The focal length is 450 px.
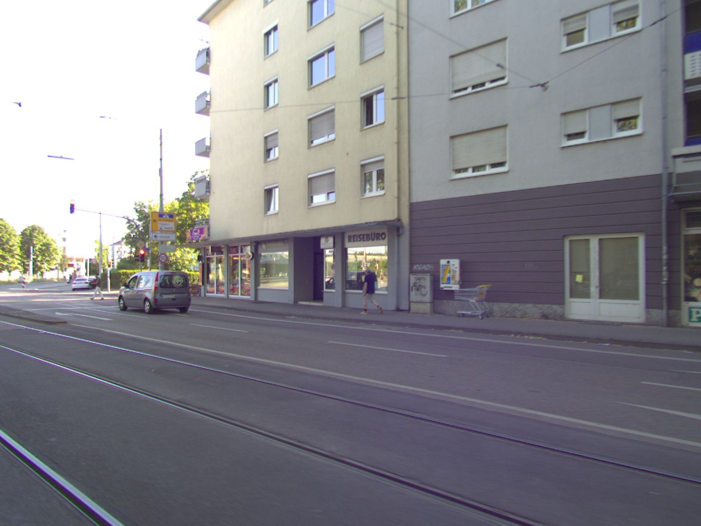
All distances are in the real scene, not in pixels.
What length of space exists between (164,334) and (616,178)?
43.7 ft

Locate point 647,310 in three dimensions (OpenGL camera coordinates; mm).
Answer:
(7831, -1225, -12717)

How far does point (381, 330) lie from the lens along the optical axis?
15.0 metres

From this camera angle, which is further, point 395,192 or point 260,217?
point 260,217

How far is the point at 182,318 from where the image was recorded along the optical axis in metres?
18.9

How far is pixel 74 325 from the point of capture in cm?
1509

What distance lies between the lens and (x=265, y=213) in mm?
23820

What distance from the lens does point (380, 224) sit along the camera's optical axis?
17.9 meters

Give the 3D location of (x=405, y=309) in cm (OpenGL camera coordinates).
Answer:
(199, -165, -1683)

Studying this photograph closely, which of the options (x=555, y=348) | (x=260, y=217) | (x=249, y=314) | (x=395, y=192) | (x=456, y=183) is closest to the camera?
(x=555, y=348)

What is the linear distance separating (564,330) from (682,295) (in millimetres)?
2820

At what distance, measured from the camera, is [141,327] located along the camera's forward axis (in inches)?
582

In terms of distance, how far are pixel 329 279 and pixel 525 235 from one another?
8697mm

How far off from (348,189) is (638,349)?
1175cm

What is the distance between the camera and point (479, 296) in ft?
48.6

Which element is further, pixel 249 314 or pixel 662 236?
pixel 249 314

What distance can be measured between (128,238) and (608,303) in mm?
48047

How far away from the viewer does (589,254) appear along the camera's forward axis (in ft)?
44.6

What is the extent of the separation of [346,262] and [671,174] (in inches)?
442

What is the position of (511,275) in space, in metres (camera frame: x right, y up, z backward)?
(5.03, -0.39, -14.70)

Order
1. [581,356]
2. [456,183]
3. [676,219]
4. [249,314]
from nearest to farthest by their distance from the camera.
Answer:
1. [581,356]
2. [676,219]
3. [456,183]
4. [249,314]

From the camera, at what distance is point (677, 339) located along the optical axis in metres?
11.4

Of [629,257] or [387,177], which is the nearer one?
[629,257]
